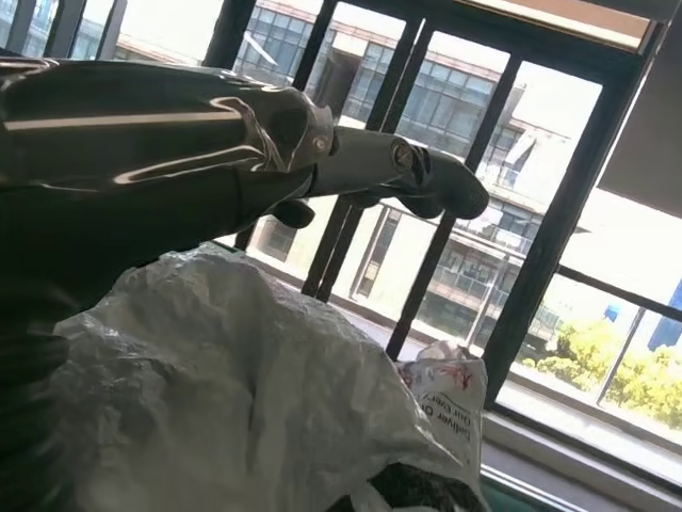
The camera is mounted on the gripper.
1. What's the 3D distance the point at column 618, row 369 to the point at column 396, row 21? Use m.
The distance is about 2.52 m.
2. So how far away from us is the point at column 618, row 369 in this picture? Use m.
I'd estimate 2.81 m.
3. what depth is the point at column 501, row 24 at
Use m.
Depth: 2.65 m.
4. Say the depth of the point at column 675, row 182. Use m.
That's 2.52 m.
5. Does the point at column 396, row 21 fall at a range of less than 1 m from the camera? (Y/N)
N
